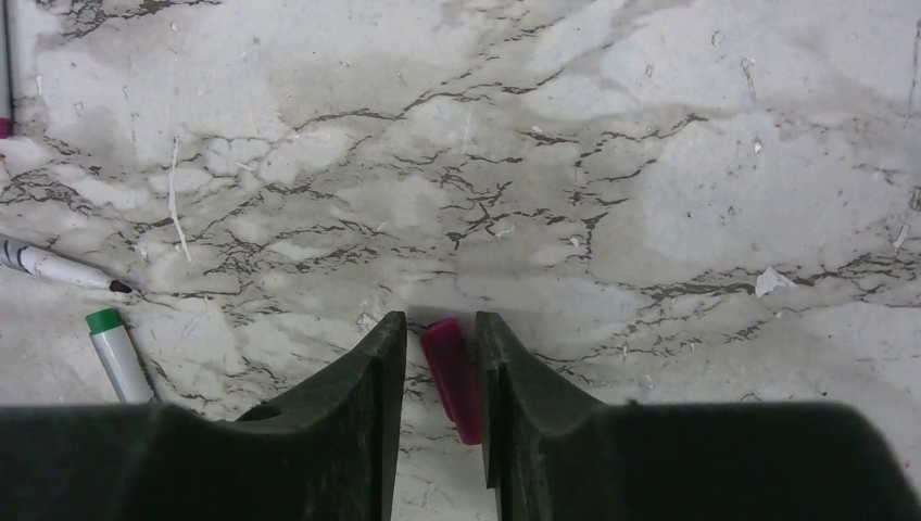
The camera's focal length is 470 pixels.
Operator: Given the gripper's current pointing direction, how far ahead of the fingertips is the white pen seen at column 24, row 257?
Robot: about 1.2 inches
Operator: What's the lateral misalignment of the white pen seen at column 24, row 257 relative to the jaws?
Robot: left 6.0 inches
